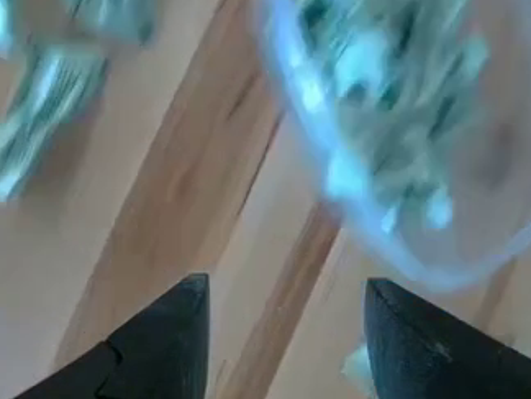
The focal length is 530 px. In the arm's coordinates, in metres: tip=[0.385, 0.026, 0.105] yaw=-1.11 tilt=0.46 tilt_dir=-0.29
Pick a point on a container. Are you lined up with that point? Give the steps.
Container: at (513, 156)
Where the gripper would land: (188, 258)
Gap right in the image ≈ 0.162 m
Gap up in the image ≈ 0.045 m
Image right, in the arm's axes = (cos(yaw), sin(yaw)) = (cos(-1.11), sin(-1.11)) = (0.445, -0.896)
Image up, in the arm's axes = (-sin(yaw), cos(yaw)) = (0.896, 0.445)
Move = gap right * image right + gap up * image up = 0.162 * (0.445, -0.896) + 0.045 * (0.896, 0.445) = (0.112, -0.125) m
Target = tip + move = (0.385, 0.026) + (0.112, -0.125) = (0.497, -0.099) m
Length of the move = sqrt(0.112^2 + (-0.125)^2) = 0.168 m
Lined up (within 0.02 m)? 0.168 >= 0.02, so no
